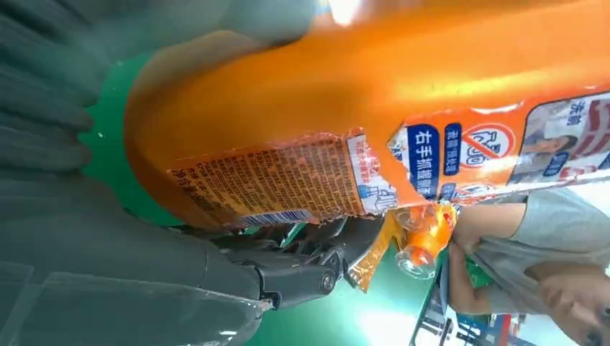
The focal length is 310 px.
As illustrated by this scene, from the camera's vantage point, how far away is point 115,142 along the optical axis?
18.1cm

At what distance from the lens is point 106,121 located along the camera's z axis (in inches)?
6.91

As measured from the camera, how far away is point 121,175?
0.186 m

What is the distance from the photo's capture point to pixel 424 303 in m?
0.706

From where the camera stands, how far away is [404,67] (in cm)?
8.4

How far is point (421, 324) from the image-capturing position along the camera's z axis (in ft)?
2.325
